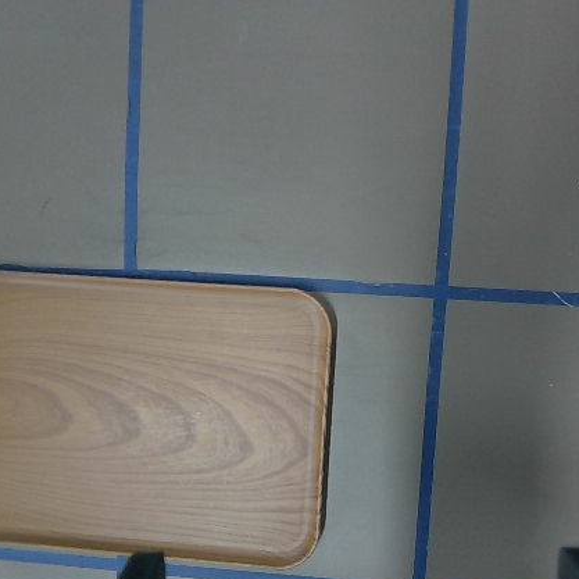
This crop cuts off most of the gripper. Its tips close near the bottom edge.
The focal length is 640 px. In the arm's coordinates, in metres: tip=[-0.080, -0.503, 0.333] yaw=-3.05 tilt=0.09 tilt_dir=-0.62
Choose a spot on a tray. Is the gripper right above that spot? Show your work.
Tray: at (129, 415)
Where the gripper would land: (358, 385)
Offset right in the picture: about -0.184 m
Offset up in the picture: about -0.022 m
Picture right, in the arm's axes = (cos(yaw), sin(yaw)) = (cos(-3.05), sin(-3.05)) = (-0.996, -0.091)
Picture up, in the arm's axes = (-sin(yaw), cos(yaw)) = (0.091, -0.996)
Move = offset right * picture right + offset up * picture up = -0.184 * (-0.996, -0.091) + (-0.022) * (0.091, -0.996) = (0.181, 0.039) m
New position = tip + move = (-0.080, -0.503) + (0.181, 0.039) = (0.101, -0.464) m
Length of the move = sqrt(0.181^2 + 0.039^2) = 0.185 m
Lined up (within 0.02 m)? 0.185 >= 0.02, so no
